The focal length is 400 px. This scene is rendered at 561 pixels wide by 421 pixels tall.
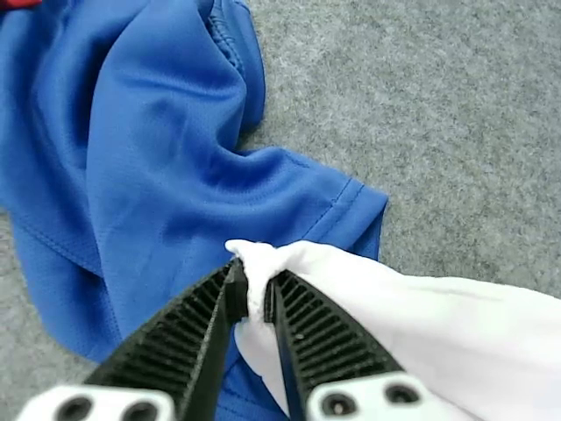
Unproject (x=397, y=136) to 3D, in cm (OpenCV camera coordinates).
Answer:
(6.4, -3.5, 20.0)

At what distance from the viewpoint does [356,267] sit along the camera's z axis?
0.151m

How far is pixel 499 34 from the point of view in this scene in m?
0.228

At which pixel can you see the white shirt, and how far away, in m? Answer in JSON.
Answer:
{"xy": [421, 325], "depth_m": 0.148}

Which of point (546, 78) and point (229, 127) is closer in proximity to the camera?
point (229, 127)

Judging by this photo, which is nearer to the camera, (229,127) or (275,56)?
(229,127)

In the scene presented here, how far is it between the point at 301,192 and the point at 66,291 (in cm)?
9.7

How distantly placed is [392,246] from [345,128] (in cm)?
6.1

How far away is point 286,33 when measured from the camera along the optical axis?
207 mm

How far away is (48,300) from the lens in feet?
0.489

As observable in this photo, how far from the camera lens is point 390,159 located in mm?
196

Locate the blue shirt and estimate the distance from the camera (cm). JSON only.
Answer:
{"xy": [132, 158], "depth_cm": 14.0}

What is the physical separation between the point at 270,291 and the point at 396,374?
0.051 m

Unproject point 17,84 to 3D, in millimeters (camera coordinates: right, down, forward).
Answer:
(-100, -48, 158)

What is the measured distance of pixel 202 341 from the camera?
9.4 centimetres

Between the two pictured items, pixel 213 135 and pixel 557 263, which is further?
pixel 557 263

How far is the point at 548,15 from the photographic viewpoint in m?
0.237

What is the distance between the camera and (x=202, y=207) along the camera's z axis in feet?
0.476
